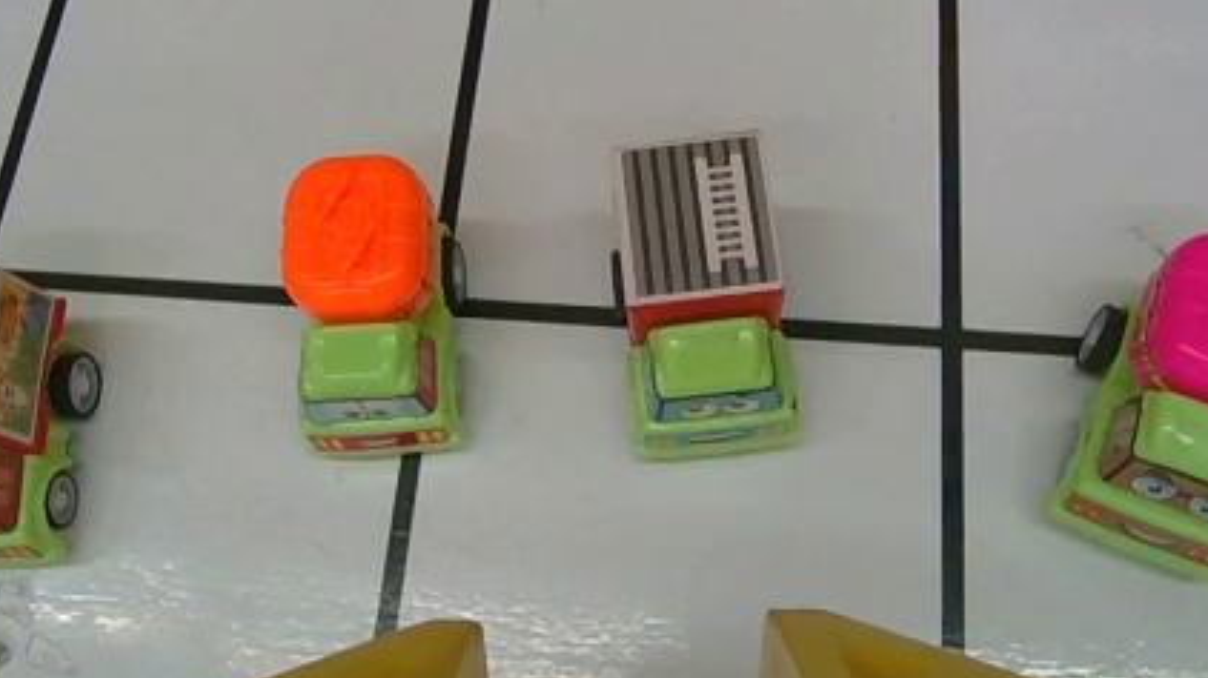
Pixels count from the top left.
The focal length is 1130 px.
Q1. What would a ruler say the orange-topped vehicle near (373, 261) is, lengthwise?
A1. ~2.2 in

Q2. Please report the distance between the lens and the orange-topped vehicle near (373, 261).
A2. ~7.5 in

